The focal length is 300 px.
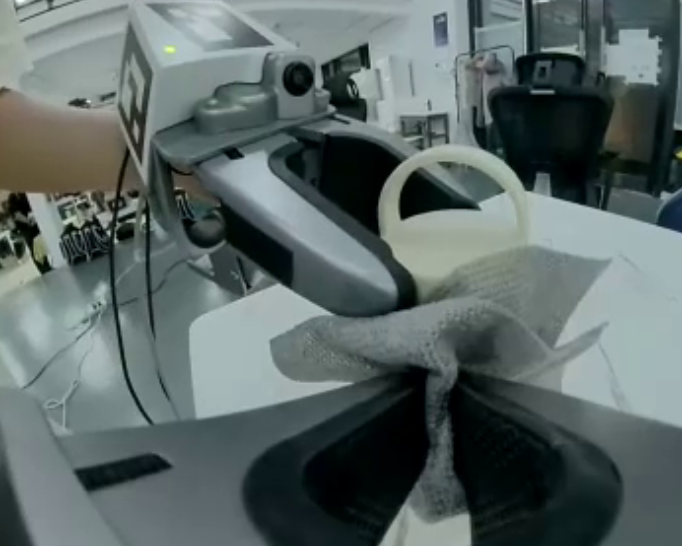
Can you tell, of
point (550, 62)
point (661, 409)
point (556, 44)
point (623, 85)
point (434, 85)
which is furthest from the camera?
point (434, 85)

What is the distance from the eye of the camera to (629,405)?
16.2 centimetres

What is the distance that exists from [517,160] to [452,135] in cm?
309.0

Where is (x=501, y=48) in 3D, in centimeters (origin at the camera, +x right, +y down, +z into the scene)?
(165.9, -257.7, 243.4)

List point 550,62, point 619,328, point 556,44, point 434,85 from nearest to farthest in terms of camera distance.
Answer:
point 619,328 → point 550,62 → point 556,44 → point 434,85

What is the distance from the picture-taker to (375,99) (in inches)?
174.96

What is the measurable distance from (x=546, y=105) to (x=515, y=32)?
9.686 ft

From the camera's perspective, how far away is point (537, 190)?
1.05m

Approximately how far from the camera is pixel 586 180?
888 mm

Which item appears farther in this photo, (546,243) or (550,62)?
(550,62)

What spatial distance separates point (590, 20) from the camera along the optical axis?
1.54 metres

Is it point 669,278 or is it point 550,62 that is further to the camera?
point 550,62

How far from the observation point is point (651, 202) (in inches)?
66.74

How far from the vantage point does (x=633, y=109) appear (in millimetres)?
1577

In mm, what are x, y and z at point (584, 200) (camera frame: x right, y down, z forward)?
(1008, -292, 939)

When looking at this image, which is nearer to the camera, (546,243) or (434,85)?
(546,243)

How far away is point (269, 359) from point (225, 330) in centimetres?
9.2

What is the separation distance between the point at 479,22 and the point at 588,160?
355.6 cm

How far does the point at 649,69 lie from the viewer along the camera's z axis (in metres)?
1.27

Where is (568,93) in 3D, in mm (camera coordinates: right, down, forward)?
(762, -634, 709)

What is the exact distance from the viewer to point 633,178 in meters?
1.87

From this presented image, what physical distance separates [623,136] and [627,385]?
3.23 m

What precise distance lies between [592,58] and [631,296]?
10.799ft
